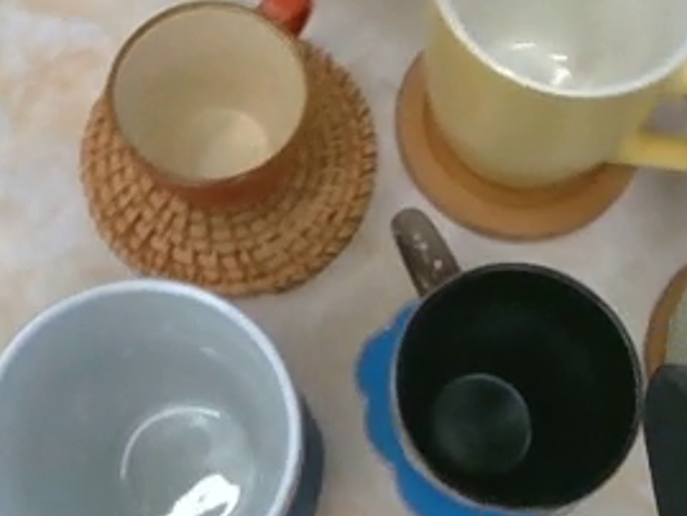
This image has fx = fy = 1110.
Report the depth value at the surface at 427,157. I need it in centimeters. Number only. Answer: 40.2
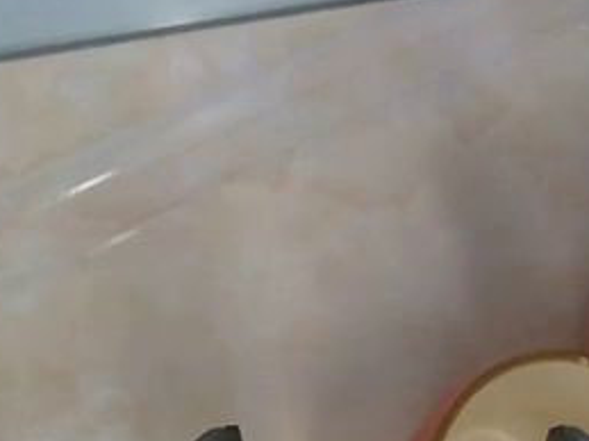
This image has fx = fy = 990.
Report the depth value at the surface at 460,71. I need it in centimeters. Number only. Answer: 28.6
